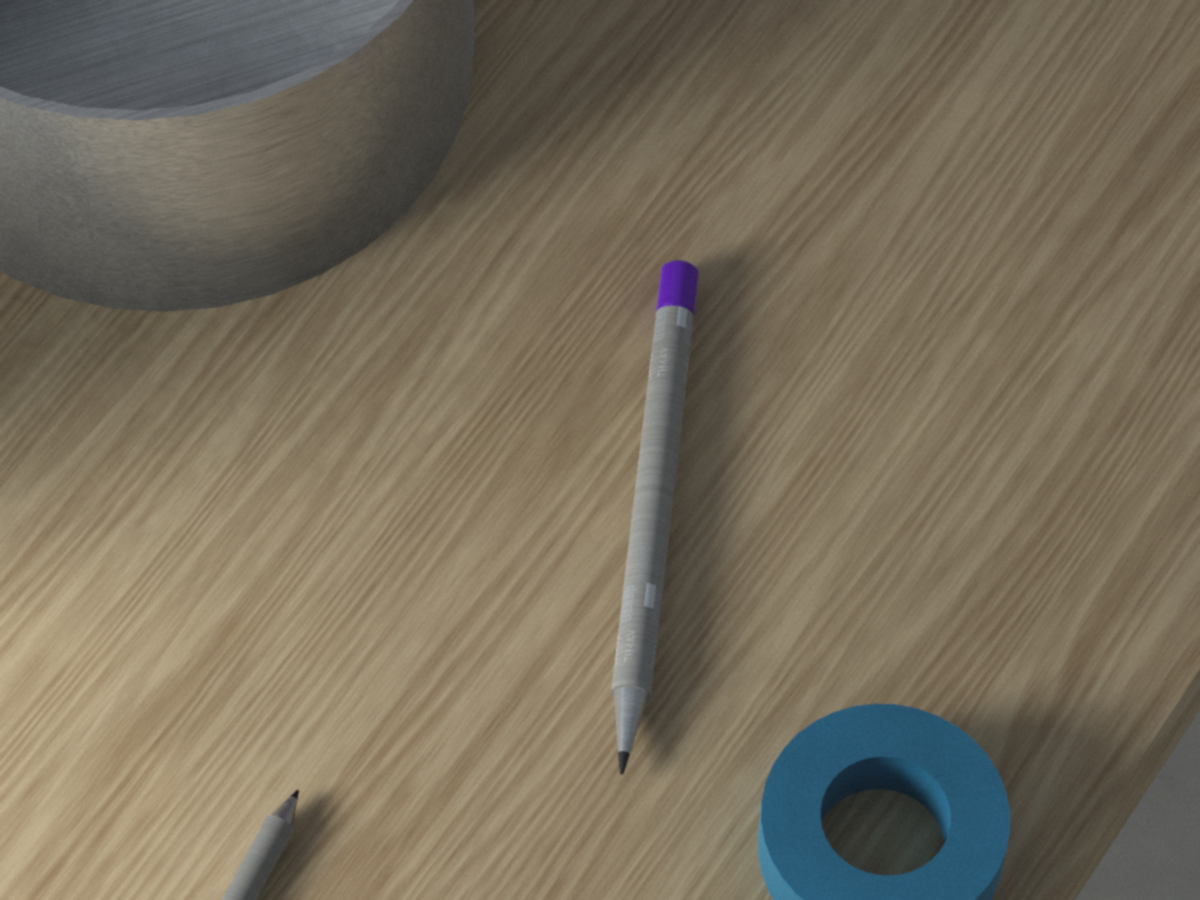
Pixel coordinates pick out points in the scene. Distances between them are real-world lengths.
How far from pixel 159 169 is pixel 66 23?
0.119 m

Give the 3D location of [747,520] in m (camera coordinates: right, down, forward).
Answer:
(0.038, 0.018, 1.116)

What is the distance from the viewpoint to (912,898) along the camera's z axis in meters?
1.043

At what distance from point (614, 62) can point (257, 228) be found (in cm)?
12.6

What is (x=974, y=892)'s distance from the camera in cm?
104.4

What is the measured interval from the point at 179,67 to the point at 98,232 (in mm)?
85

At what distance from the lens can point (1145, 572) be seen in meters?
1.109

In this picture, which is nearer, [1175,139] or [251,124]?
[251,124]

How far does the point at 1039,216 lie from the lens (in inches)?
45.77

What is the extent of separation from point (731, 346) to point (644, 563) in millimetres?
75

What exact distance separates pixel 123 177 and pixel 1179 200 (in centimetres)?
28.9

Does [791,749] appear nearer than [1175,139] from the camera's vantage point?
Yes

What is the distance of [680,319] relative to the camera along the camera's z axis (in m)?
1.134

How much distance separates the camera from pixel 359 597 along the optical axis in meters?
1.103

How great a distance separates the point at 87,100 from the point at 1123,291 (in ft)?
0.938

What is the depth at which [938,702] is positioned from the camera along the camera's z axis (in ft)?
3.577

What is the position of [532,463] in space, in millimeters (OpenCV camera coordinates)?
(-18, 4, 1123)

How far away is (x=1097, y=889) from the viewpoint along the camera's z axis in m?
1.869

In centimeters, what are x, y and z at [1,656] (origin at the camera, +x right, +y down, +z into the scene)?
(-15.2, 5.3, 109.4)

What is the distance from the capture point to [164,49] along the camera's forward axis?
118.2 cm
